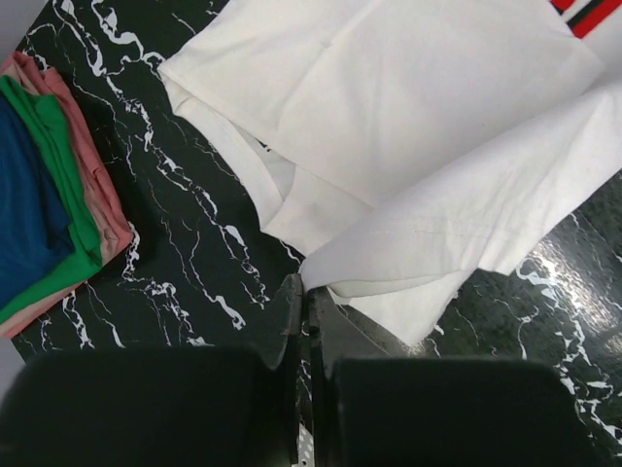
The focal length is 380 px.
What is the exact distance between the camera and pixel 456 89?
0.29 metres

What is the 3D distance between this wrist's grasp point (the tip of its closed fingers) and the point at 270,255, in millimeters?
219

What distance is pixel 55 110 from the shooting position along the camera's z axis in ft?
1.26

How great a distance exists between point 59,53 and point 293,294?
463 millimetres

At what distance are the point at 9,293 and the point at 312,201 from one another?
1.070 feet

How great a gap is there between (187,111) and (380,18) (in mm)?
198

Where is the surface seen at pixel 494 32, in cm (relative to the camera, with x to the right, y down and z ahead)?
(13.6, -15.2, 28.0)

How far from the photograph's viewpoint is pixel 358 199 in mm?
321

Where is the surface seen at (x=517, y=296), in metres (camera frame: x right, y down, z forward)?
(0.166, 0.048, 0.304)

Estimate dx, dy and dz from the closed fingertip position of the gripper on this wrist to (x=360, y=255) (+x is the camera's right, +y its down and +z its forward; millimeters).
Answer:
(23, -11, 16)

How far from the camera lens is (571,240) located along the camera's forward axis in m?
0.29

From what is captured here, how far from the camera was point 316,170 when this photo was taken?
0.33 meters

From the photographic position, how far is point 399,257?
181 millimetres

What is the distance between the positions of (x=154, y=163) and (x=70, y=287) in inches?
6.43

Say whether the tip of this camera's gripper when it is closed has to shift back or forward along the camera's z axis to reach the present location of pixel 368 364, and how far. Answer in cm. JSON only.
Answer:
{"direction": "back", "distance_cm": 11.6}

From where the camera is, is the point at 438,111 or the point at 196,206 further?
the point at 196,206

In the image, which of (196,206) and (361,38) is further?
(196,206)

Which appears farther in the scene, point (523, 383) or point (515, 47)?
point (515, 47)

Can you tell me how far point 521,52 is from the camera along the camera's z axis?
274 mm

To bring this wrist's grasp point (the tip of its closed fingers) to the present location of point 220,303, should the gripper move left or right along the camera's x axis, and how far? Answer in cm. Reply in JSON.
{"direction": "left", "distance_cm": 9.2}

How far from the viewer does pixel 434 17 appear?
0.29 m

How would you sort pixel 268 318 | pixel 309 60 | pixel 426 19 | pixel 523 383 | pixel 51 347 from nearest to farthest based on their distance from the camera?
pixel 523 383 < pixel 268 318 < pixel 426 19 < pixel 309 60 < pixel 51 347

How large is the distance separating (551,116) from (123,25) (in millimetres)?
405

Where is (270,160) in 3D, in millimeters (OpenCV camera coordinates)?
(-38, -71, 349)

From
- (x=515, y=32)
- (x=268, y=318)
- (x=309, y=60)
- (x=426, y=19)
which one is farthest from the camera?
(x=309, y=60)

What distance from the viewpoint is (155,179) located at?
395 mm

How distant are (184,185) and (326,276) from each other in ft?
0.93
